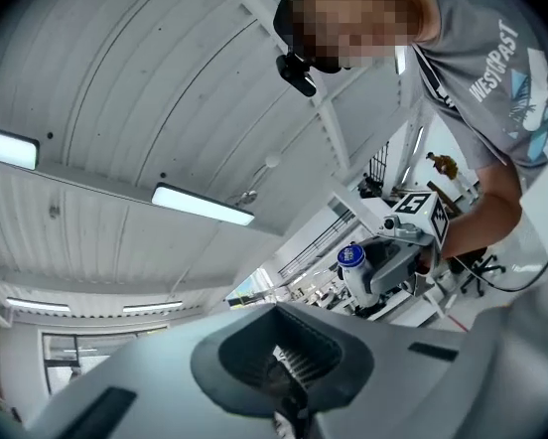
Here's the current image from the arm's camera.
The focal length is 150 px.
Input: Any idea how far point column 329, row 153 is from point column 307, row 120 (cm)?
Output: 90.0 cm or so.
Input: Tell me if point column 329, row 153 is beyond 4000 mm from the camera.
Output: No
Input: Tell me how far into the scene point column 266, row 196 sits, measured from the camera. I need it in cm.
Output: The depth is 251.8 cm.
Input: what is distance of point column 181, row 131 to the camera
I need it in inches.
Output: That's 47.2 in.
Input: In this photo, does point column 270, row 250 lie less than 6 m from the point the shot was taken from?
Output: Yes
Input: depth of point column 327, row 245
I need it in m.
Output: Approximately 2.367 m.
